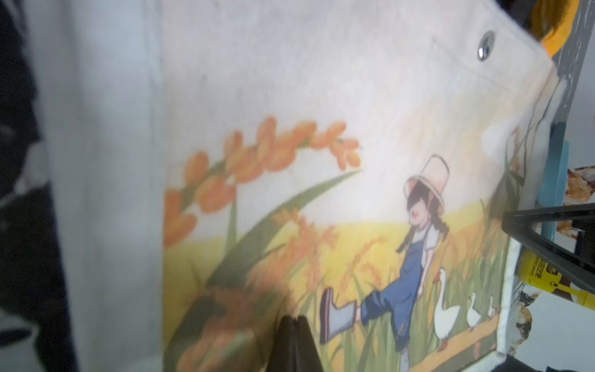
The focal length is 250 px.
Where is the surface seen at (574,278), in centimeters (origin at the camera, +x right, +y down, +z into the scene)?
(19.1, 6.0, 17.0)

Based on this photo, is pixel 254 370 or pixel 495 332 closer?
pixel 254 370

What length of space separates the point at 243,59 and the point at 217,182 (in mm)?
31

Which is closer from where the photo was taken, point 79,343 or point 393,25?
point 79,343

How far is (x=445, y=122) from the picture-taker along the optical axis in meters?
0.124

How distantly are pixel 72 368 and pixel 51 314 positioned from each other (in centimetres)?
1.7

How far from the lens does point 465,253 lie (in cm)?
18.1

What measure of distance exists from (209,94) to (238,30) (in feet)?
0.053

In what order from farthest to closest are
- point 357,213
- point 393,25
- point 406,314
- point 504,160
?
point 504,160 > point 406,314 > point 357,213 > point 393,25

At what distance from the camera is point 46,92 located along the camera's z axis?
0.050m

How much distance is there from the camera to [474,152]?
0.152 meters

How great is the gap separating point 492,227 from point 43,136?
0.877 feet

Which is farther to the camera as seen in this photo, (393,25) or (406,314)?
(406,314)

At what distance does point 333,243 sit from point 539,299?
73.2 centimetres

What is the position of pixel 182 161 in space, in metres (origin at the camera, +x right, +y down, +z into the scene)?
(-0.029, -0.006, 0.063)

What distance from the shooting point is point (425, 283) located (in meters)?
0.156

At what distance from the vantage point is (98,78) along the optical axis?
0.051 metres

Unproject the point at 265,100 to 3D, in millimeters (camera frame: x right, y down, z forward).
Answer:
(-9, -23, 70)

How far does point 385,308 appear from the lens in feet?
0.449

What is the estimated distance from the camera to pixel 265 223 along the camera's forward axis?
81 millimetres

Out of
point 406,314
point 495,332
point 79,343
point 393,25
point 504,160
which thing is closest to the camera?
point 79,343

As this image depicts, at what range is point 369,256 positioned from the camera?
11.8 centimetres

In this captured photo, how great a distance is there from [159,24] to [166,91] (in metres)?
0.013
